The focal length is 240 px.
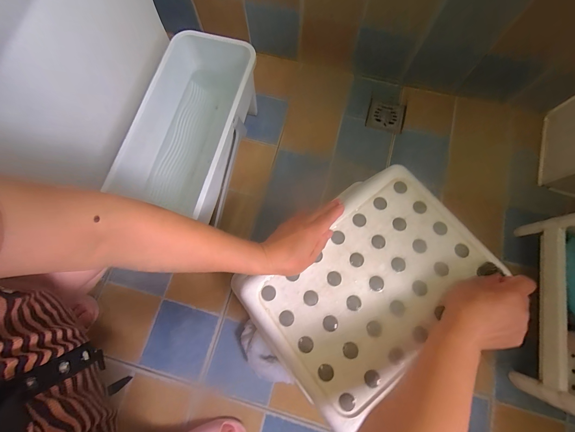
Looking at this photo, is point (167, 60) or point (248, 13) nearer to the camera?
point (167, 60)

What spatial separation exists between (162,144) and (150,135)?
0.03 m

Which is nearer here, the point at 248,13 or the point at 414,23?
the point at 414,23

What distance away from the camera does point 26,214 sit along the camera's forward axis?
0.19m

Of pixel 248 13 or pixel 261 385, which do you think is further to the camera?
pixel 248 13

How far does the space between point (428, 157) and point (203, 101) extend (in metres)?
0.62

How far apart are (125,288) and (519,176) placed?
3.337 ft

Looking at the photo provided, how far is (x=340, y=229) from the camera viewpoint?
1.192ft

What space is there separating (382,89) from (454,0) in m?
0.23

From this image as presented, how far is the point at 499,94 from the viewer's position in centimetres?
64.5

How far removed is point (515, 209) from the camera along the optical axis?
0.59 m

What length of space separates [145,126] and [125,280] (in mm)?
351

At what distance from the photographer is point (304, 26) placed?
0.65 meters

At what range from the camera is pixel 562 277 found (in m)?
0.47

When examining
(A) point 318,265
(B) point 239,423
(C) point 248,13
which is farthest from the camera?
(C) point 248,13

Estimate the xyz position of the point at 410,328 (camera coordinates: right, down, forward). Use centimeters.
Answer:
(16.7, 15.2, 32.8)

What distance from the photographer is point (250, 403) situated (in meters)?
0.51

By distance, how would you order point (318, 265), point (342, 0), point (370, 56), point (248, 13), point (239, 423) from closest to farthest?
point (318, 265) < point (239, 423) < point (342, 0) < point (370, 56) < point (248, 13)

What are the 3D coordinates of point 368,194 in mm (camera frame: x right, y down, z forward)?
(127, -33, 376)

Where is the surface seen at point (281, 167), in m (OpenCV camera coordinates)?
(-0.016, -0.135, 0.675)

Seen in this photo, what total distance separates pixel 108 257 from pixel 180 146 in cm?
38.9

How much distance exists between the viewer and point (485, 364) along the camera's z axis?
51.7 centimetres

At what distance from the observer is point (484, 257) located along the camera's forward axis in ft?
1.13
